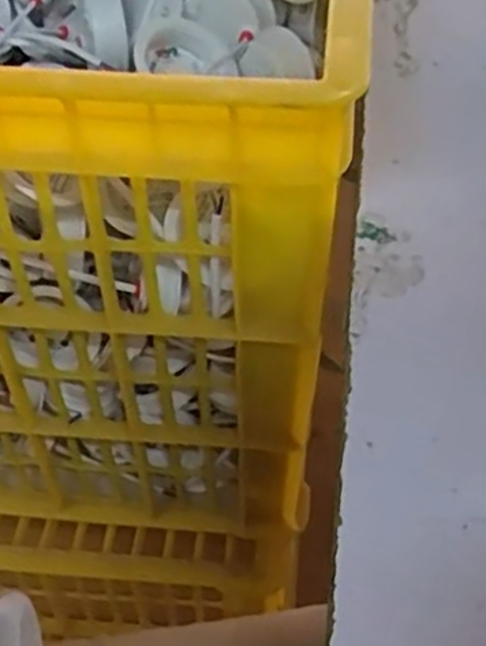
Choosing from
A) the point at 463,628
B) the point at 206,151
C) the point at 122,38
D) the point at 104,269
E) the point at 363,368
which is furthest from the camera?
the point at 122,38

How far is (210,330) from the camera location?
531 mm

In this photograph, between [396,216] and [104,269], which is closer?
[396,216]

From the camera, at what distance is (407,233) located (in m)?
0.437

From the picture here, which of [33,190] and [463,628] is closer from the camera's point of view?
[463,628]

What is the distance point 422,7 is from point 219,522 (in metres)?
0.438

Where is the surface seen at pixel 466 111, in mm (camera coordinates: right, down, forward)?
(138, -130, 530)

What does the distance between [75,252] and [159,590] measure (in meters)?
0.339

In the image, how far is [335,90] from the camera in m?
0.397

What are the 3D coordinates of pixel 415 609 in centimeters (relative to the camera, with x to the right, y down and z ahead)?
(6.3, 10.4, 28.7)

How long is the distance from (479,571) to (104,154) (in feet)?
0.935

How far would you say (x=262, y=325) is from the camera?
52.2 centimetres

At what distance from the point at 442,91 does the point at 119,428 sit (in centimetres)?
32.9

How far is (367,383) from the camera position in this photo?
14.25 inches

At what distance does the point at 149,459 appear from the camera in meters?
0.687

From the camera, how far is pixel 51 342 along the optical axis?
608 millimetres

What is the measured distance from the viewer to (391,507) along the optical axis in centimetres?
31.9

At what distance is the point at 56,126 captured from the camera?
443mm

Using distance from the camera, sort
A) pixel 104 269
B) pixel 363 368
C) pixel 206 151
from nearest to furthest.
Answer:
pixel 363 368 < pixel 206 151 < pixel 104 269

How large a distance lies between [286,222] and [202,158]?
5.8 cm

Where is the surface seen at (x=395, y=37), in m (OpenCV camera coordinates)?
(0.103, -0.192, 0.589)

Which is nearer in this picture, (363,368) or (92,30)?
(363,368)

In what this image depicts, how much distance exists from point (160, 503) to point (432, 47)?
16.61 inches
